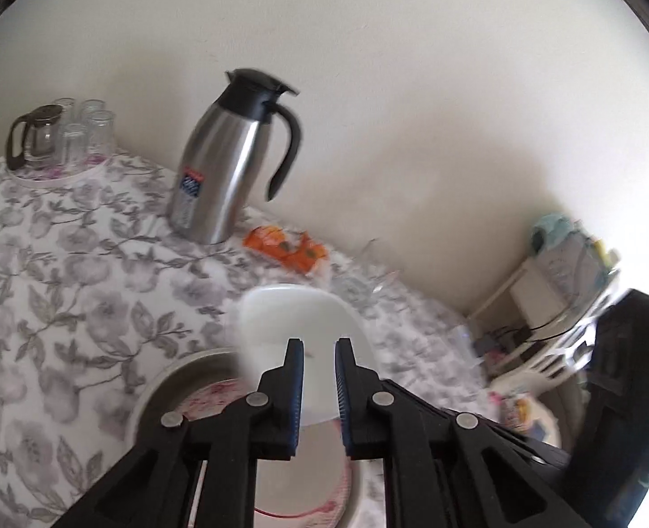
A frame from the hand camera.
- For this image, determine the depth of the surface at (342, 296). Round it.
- 20 inches
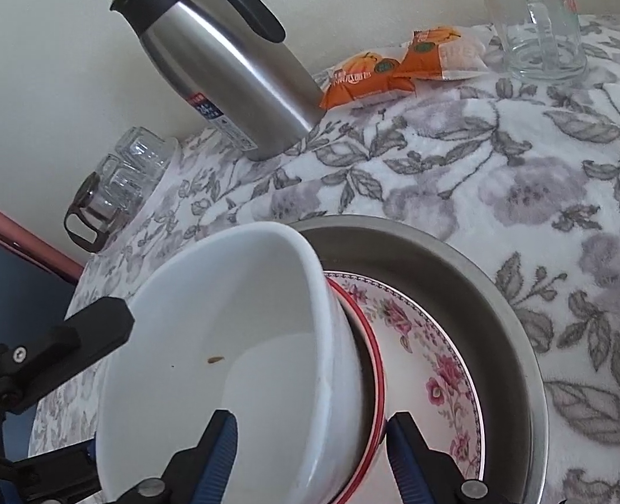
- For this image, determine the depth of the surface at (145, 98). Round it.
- 24 inches
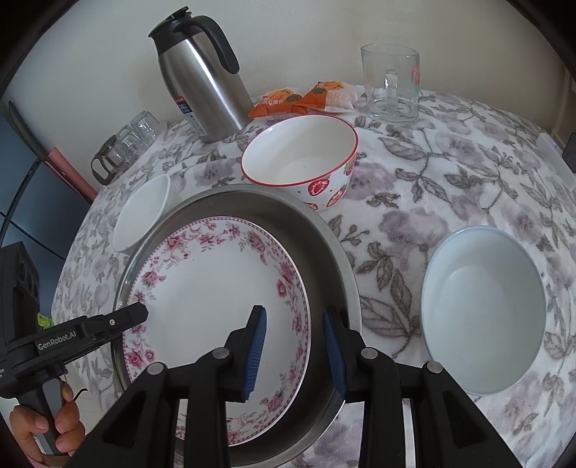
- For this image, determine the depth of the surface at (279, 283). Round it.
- 6 inches
